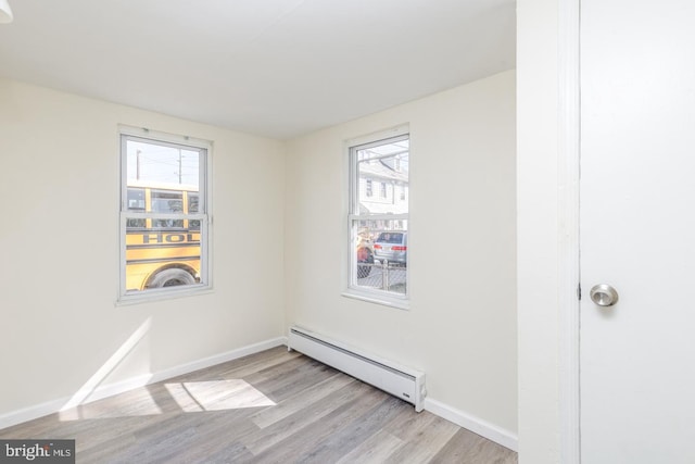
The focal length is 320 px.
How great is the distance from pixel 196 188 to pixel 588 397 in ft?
10.9

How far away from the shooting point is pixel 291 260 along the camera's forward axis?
147 inches

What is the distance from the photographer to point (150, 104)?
2648 mm

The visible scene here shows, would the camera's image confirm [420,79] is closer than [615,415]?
No

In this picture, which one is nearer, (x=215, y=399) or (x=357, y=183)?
(x=215, y=399)

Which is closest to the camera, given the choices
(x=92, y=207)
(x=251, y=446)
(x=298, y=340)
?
(x=251, y=446)

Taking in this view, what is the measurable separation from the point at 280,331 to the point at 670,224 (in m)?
3.53

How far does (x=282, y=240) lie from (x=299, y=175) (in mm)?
806

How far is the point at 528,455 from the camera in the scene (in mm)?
1322

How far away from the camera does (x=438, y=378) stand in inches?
93.6

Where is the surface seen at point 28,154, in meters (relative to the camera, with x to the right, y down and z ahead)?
(-2.26, -0.55, 2.26)

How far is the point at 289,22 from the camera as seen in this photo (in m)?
1.59

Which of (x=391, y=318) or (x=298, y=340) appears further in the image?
(x=298, y=340)

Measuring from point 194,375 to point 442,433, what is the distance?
2.23 m

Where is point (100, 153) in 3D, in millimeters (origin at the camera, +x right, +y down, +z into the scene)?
(-1987, -629, 2561)

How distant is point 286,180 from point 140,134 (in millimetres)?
1499

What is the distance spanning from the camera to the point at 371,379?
2719mm

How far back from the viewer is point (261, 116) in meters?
2.94

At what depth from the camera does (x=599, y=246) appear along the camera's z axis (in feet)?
3.93

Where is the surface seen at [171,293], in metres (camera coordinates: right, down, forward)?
(-1.66, 0.58, 2.99)

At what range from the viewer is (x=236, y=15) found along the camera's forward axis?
1535mm

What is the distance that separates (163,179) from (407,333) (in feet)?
8.56

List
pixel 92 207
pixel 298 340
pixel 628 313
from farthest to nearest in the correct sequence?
pixel 298 340, pixel 92 207, pixel 628 313
